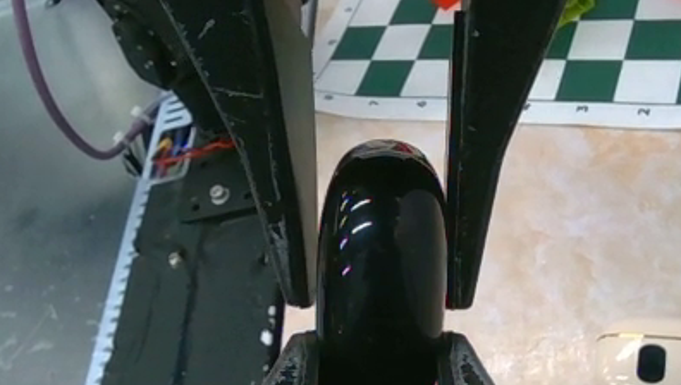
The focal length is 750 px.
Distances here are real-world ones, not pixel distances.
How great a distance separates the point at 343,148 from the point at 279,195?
1.250 feet

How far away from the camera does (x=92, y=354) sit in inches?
19.16

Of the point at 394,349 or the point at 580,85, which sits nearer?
the point at 394,349

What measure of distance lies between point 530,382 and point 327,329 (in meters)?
0.26

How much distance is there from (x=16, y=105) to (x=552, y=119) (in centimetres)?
50.3

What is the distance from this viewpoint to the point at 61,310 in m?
0.53

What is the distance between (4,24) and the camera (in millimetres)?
836

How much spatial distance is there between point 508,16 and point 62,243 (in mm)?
513

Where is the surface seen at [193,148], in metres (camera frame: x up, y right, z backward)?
(0.032, -0.108, -0.572)

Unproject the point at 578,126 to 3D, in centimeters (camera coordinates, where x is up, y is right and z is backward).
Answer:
(4.0, 14.7, -45.0)

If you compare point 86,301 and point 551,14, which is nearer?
point 551,14

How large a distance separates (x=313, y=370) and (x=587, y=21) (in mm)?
440

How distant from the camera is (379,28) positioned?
1.913 ft

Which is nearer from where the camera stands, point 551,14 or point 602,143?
point 551,14

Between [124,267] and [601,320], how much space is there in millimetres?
324

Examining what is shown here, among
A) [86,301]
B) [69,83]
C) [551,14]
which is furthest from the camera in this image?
[69,83]

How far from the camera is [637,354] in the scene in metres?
0.32

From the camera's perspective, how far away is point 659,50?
0.46 m

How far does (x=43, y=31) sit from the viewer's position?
2.602 feet

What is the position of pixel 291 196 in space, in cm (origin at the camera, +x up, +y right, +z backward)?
(-0.1, -0.9, -14.2)

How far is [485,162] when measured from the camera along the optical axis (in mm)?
133

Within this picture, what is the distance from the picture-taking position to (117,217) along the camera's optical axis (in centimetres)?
56.3

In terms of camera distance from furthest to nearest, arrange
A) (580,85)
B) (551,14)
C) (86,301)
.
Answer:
(86,301)
(580,85)
(551,14)
